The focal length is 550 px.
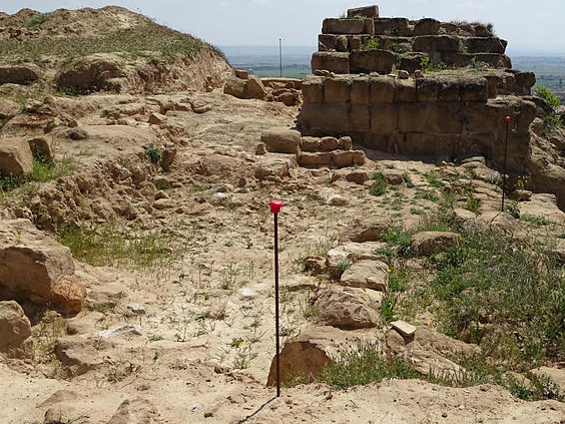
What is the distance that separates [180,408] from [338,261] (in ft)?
11.2

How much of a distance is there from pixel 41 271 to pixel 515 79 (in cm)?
1263

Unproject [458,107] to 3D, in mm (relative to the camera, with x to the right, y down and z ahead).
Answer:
(3947, -2341, 12053)

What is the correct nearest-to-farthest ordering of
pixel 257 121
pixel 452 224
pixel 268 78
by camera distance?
pixel 452 224, pixel 257 121, pixel 268 78

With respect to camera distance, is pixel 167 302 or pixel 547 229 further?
pixel 547 229

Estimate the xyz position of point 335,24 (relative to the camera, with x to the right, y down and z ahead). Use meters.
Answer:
(1.53, -5.42, 15.80)

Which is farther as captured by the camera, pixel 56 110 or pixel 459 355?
pixel 56 110

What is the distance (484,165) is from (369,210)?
387 cm

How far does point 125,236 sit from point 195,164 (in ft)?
8.68

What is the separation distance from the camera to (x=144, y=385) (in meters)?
4.76

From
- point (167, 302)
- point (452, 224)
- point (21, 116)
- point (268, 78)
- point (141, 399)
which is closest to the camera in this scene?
point (141, 399)

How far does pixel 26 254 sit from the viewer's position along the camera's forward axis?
6133mm

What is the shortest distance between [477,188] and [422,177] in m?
1.17

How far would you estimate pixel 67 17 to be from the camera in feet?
63.1

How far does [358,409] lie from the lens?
409 cm

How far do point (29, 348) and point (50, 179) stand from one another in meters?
3.73

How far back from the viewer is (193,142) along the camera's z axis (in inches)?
462

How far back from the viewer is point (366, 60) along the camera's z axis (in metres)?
13.9

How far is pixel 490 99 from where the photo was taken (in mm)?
12290

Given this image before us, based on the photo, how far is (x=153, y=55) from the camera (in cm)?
1616

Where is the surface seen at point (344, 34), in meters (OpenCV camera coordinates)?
(1.78, -5.09, 15.66)

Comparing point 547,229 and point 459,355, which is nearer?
point 459,355

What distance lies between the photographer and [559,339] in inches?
207
